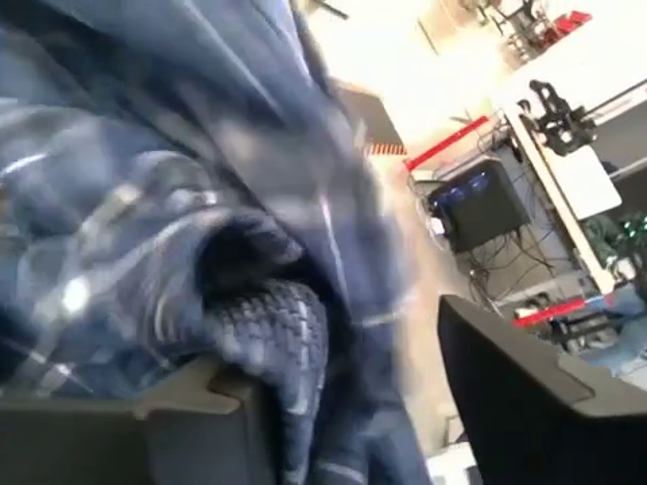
I'd like to know which is nearer the camera: the point at (352, 97) or the point at (607, 376).
the point at (607, 376)
what is distance of the point at (364, 119) to the camera
2.46 m
How far back from the lens is the point at (543, 115)?
2.18 m
Where along the depth axis is the point at (581, 134), counting from the camera?
2.11 m
